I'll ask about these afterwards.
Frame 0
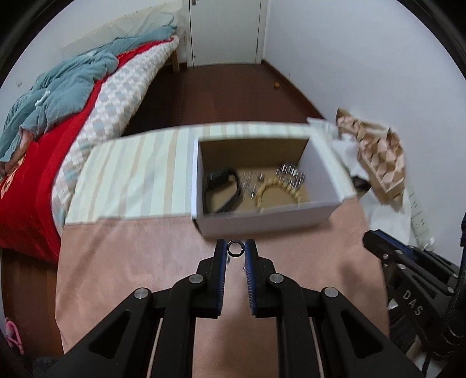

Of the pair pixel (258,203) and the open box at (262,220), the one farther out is pixel (258,203).
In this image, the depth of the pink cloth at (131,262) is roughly twenty-one centimetres.
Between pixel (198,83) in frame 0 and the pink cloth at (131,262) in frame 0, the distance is one hundred sixty-eight centimetres.
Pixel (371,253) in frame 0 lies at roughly twenty-three centimetres from the camera.
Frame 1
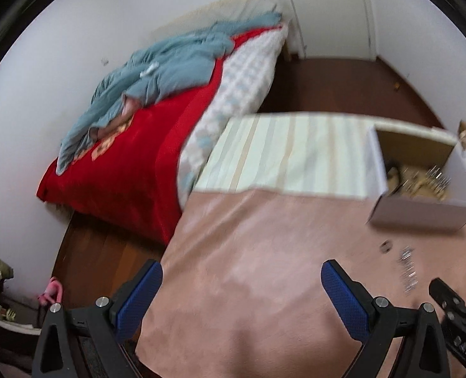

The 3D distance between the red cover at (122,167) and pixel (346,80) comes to one hundred seventy-one centimetres.
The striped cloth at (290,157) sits thirty-one centimetres from the camera.
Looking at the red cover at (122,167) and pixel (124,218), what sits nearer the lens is the red cover at (122,167).
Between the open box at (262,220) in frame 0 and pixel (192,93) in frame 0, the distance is one hundred forty-nine centimetres.
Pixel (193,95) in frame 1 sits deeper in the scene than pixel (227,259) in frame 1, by twenty-five centimetres.
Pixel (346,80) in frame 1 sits one hundred twenty-four centimetres from the camera.
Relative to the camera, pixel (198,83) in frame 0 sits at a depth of one hundred forty-one centimetres.
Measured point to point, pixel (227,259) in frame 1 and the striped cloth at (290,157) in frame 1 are nineteen centimetres apart.
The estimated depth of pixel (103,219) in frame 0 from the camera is twenty-four centimetres.
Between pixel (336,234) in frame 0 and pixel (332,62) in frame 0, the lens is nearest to pixel (336,234) in frame 0.
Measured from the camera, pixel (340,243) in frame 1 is twenty-one centimetres away.
